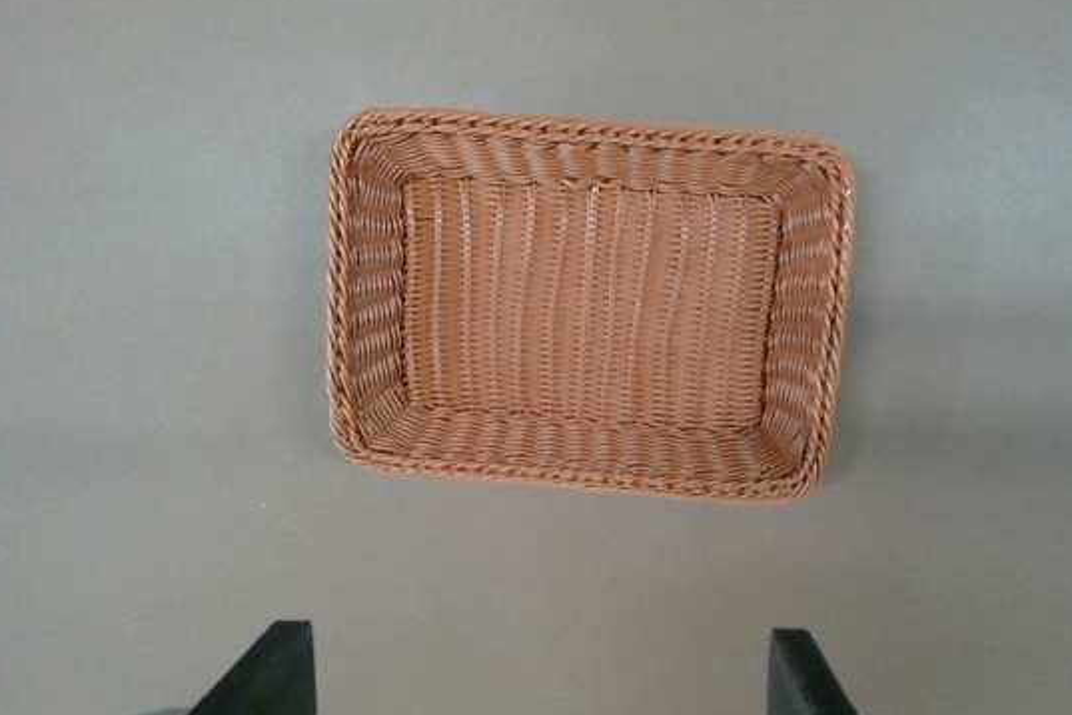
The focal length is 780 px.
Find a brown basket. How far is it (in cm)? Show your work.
Pixel: (573, 300)
Opposite edges: (330, 284), (844, 323)
Size in the image = √((844 - 330)² + (323 - 284)²) = 515 px
Actual size ≈ 34.6 cm
Depth = focal length · actual size / size in the image = 780 · 34.6 / 515 = 52.4 cm
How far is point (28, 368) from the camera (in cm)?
60.5
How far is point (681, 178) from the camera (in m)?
0.54
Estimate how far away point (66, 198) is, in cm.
58.3
